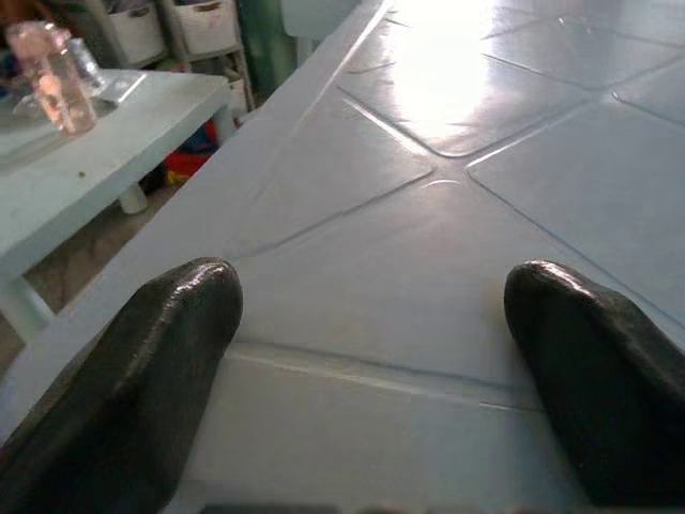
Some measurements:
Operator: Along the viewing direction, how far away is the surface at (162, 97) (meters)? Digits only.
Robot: 0.911
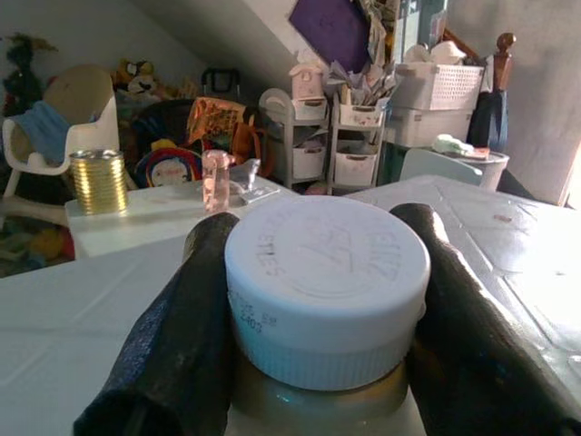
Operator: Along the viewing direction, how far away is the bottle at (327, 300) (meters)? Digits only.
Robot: 0.055
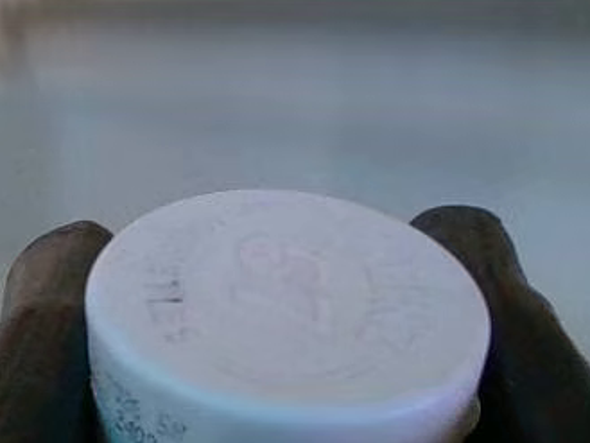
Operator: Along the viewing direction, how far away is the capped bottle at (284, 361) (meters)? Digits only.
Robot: 0.061
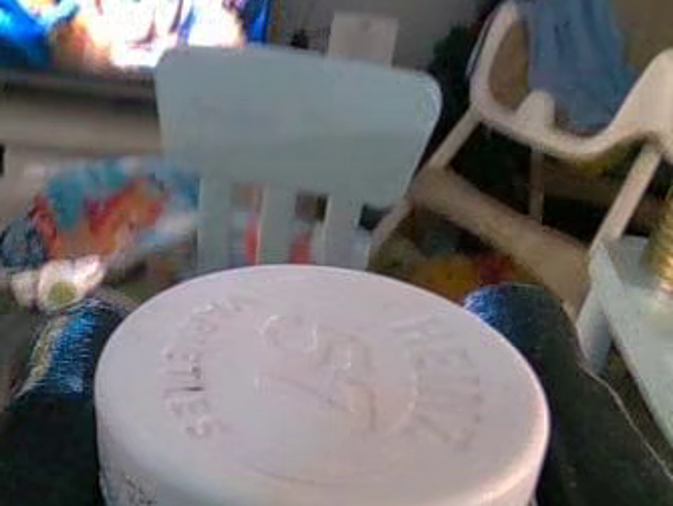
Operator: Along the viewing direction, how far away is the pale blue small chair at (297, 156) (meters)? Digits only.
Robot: 1.021
